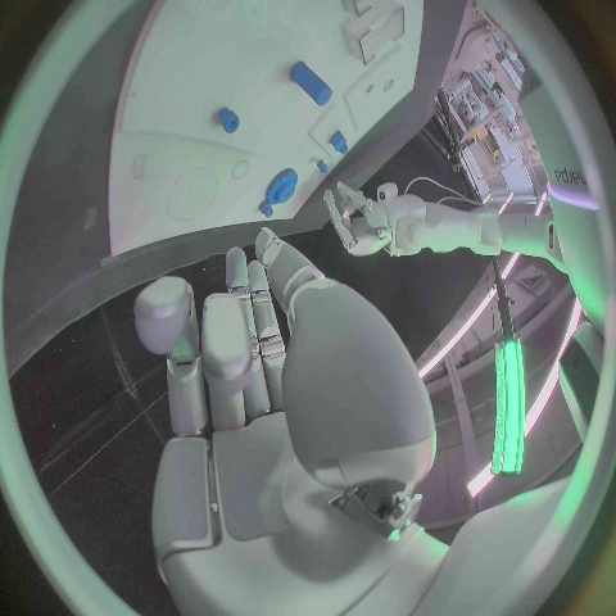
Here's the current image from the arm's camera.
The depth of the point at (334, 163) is 0.332 metres.
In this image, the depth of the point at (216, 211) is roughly 0.212 metres.
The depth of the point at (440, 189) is 0.518 metres.
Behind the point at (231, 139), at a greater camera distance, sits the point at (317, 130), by 0.064 metres.
